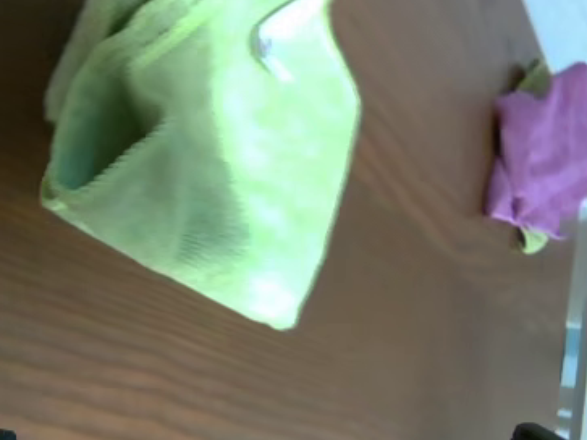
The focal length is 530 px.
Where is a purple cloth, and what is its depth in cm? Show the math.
Pixel: (557, 138)
Edge pixels: (542, 230), (558, 74)
Apparent size = √((558 - 542)² + (230 - 74)²) = 157 px
True size ≈ 17.4 cm
Depth = focal length · true size / apparent size = 530 · 17.4 / 157 = 58.7 cm
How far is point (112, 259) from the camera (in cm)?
20.8
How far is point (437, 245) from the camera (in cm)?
44.9
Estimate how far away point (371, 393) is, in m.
0.374
